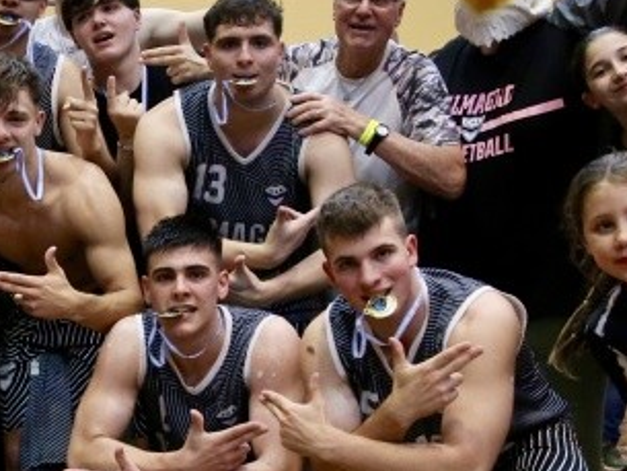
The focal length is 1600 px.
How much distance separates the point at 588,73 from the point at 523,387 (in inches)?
37.4

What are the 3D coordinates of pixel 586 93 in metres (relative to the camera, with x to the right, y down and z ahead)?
(0.76, -0.39, 4.64)

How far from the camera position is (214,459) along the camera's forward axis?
4.00 metres

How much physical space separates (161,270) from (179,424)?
1.46 ft

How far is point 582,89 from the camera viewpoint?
4684 millimetres

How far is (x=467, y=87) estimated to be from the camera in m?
4.86

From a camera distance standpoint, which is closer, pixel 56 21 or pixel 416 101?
pixel 416 101

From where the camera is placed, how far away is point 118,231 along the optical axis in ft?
15.2

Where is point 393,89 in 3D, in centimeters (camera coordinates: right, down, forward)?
(23, -42, 477)

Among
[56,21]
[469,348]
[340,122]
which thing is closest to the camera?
[469,348]

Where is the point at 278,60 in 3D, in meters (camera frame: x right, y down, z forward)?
(-0.10, -0.50, 4.68)

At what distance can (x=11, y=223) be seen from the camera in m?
4.67

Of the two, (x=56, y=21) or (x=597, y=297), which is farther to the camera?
(x=56, y=21)

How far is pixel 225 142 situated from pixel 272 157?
0.47 ft

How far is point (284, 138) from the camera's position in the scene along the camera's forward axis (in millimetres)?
4674

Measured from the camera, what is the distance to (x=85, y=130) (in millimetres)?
4769

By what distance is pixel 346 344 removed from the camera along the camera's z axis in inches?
158

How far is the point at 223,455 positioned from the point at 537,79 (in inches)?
59.7

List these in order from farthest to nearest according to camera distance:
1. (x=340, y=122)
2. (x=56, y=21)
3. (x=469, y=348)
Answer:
(x=56, y=21) > (x=340, y=122) > (x=469, y=348)

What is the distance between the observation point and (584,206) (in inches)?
145

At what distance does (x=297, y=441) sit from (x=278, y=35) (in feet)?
4.73

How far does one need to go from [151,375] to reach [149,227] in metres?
0.52

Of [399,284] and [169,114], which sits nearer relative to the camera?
[399,284]
